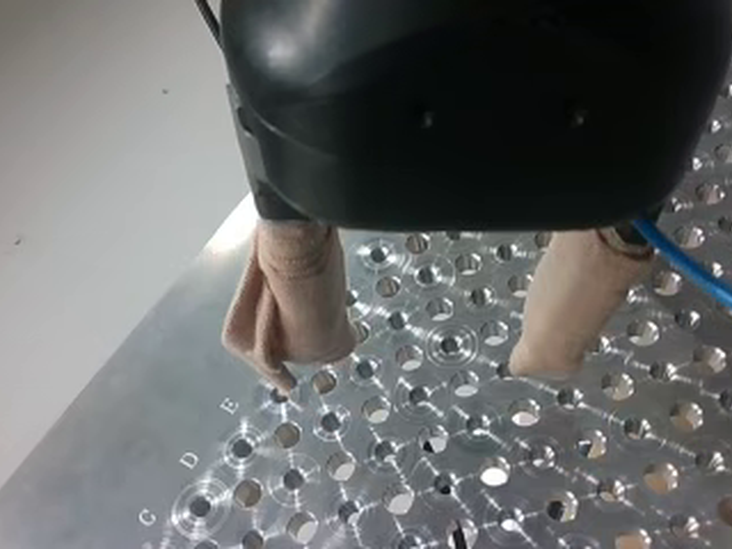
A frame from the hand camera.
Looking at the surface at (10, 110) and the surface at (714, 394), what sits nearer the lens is the surface at (714, 394).
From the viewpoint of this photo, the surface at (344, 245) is 249 mm away.
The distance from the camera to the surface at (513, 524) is 185 mm.
